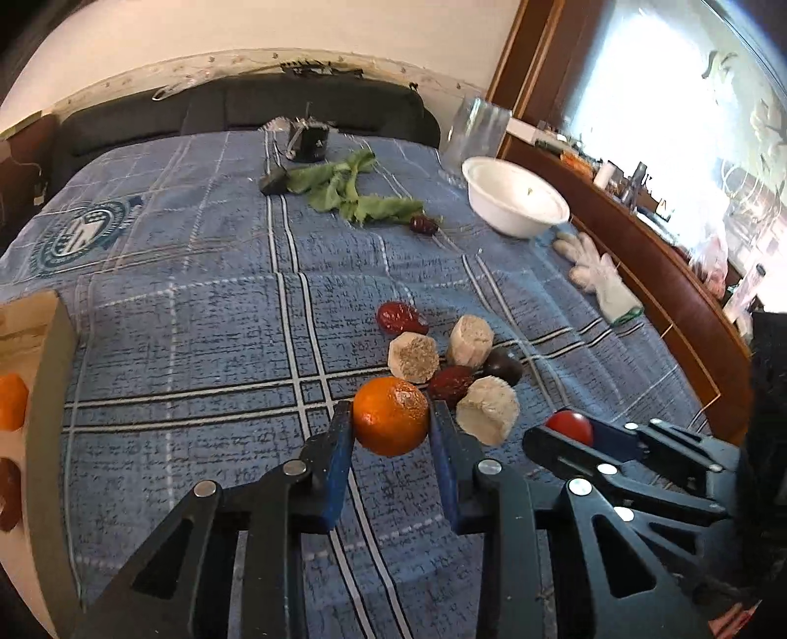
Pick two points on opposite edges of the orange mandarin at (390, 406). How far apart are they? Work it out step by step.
Real span ~ 3.3 cm
Edges: (390, 376), (390, 457)
Span in the image = 457 - 376 = 81 px
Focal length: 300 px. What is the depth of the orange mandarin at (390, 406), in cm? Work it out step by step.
Distance = focal length * real span / span in the image = 300 * 3.3 / 81 = 12.2 cm
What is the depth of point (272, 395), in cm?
14.2
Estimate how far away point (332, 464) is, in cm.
8.2
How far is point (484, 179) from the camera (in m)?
0.360
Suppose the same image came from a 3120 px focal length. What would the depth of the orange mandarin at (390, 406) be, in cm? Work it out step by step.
Distance = focal length * real span / span in the image = 3120 * 3.3 / 81 = 127.1 cm
